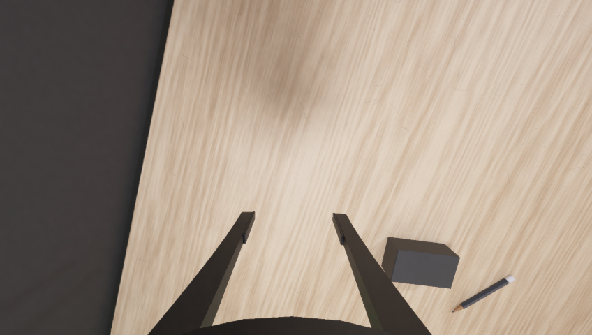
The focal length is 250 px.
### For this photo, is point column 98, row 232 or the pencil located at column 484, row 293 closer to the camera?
point column 98, row 232

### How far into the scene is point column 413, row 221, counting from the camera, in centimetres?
42.9 centimetres

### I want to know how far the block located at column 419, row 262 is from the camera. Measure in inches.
15.6 inches

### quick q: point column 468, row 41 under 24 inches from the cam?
yes

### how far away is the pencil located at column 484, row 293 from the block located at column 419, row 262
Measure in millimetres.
173 millimetres

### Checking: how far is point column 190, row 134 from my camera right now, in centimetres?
39.9 centimetres

